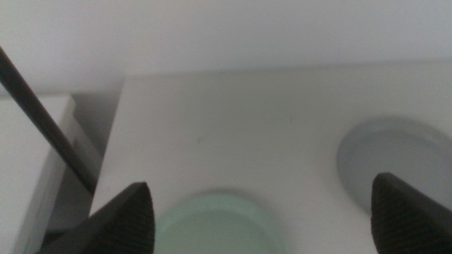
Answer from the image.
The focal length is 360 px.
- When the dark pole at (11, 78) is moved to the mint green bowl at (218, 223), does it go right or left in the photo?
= right
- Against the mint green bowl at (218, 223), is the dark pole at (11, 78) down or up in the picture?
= up
